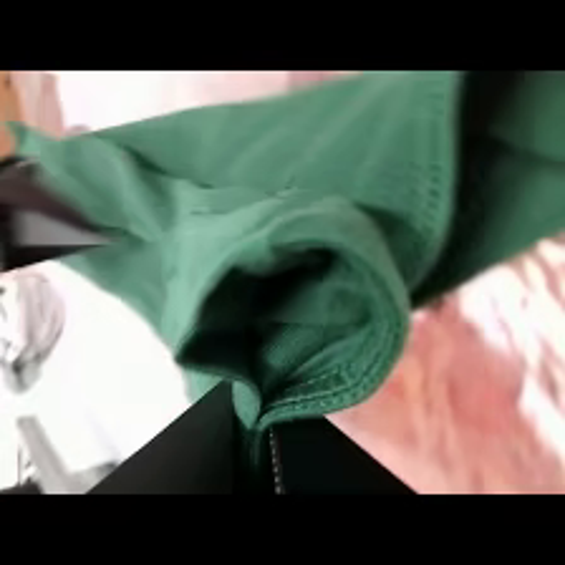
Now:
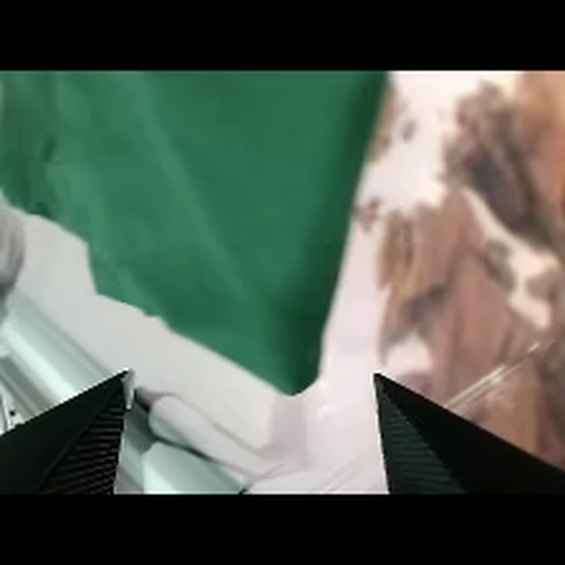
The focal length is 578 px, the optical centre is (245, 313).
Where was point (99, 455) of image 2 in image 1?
on the gripper
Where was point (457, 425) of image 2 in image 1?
on the gripper
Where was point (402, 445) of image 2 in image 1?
on the gripper
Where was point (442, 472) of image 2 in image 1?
on the gripper
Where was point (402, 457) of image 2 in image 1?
on the gripper
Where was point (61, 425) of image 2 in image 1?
on the gripper
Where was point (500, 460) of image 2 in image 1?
on the gripper
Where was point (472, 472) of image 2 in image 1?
on the gripper
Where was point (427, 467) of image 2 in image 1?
on the gripper
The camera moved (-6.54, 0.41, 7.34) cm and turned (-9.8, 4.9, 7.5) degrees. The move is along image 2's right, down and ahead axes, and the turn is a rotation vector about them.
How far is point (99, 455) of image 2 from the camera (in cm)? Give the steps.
Match in image 1: it moves with the camera, so can't triangulate
Depth by eye ≈ 16.8 cm
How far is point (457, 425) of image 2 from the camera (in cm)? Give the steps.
Match in image 1: it moves with the camera, so can't triangulate
Depth by eye ≈ 15.8 cm
